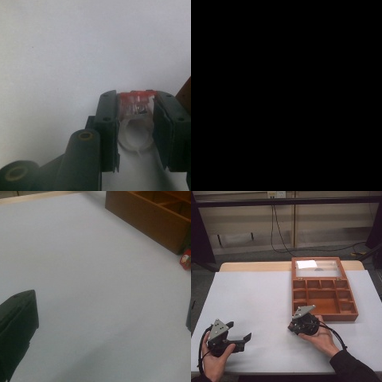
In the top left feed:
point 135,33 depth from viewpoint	14.1 cm
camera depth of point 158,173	9.6 cm
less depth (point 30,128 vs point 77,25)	point 30,128
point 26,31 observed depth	15.2 cm
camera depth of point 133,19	14.8 cm
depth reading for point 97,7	15.7 cm
